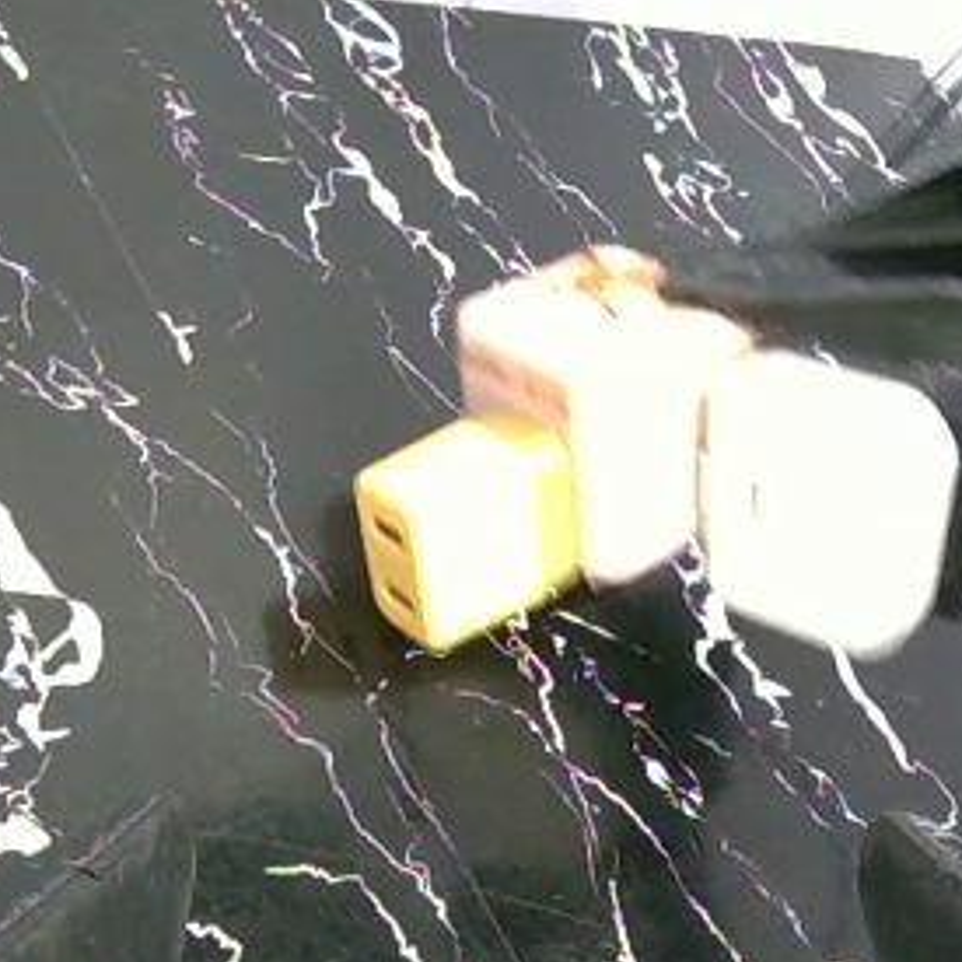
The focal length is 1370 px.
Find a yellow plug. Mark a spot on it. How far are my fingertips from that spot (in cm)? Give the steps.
Where the fingertips would meet: pixel (529, 858), depth ≈ 14.9 cm
Yellow plug: pixel (463, 533), depth ≈ 30.0 cm
Ahead = object depth − fingertip depth = 30.0 − 14.9 = 15.1 cm
Right of the fingertips ≈ -1.6 cm
Down from the fingertips ≈ -5.2 cm
Distance = √(ahead² + right² + down²) = √(15.1² + (-1.6)² + (-5.2)²) = 16.1 cm
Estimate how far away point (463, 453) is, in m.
0.309
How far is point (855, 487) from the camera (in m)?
0.309
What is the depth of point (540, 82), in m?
0.496
